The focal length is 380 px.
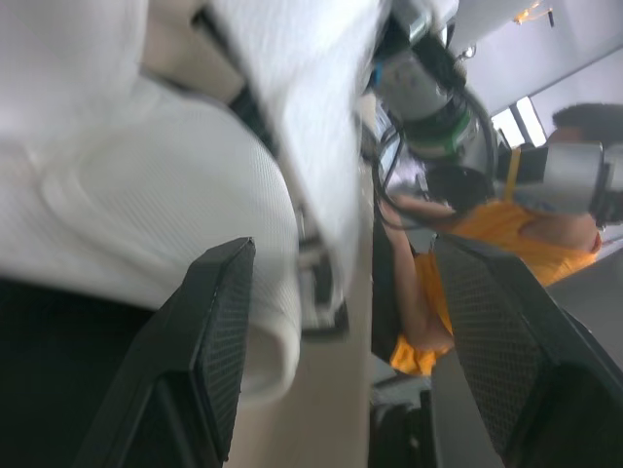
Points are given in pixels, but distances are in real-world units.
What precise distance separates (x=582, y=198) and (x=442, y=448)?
0.770 ft

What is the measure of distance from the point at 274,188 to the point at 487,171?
267 millimetres

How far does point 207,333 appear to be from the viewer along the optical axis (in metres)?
0.063

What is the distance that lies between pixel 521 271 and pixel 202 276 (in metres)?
0.062

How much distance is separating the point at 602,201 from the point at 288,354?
33.2cm

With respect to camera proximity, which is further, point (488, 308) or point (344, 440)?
point (344, 440)

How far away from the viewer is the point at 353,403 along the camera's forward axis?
9.47 inches

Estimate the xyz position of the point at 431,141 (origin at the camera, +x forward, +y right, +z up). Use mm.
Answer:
(317, 98, 75)

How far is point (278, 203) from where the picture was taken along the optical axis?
0.130 metres

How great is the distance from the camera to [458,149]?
32.2 cm

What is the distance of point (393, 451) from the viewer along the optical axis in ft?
1.022

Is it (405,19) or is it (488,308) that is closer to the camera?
(488,308)

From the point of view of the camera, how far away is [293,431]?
18.8cm

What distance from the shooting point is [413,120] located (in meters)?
0.304

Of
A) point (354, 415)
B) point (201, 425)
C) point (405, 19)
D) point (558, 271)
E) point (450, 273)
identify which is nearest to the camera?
point (201, 425)

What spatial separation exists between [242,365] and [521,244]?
3.244ft

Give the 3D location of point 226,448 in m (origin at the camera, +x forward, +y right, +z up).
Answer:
(0.069, -0.016, -0.040)

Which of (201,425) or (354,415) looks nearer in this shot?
(201,425)

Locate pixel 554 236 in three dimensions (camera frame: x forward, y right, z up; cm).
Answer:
(90.4, 57.3, -1.1)

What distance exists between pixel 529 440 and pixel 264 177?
10.2cm

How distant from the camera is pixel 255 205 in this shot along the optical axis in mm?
122

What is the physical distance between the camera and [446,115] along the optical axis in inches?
11.75

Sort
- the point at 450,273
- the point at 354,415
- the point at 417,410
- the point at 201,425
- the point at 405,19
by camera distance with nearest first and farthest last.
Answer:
the point at 201,425
the point at 450,273
the point at 405,19
the point at 354,415
the point at 417,410
